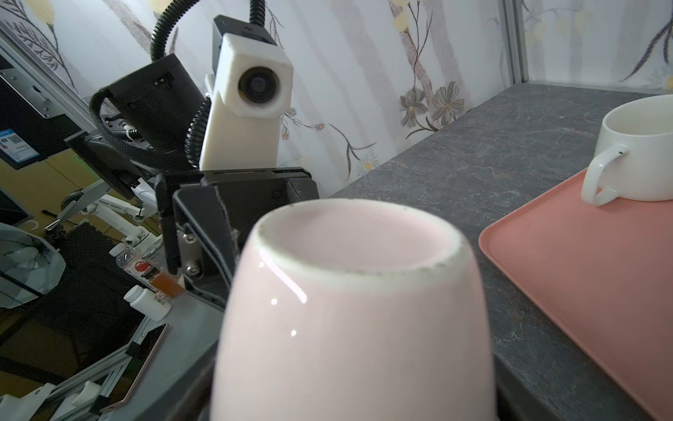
Should the camera swing right or left to carry the tray at pixel (585, 258) away from the centre of the view?
Left

If the gripper moved sideways into the handle at pixel (618, 149), which side of the gripper, right or left, would trail behind the contact, as the camera sees it?
Left

Should the camera swing left or right to carry the handle at pixel (618, 149) away from the centre of the view?
Left

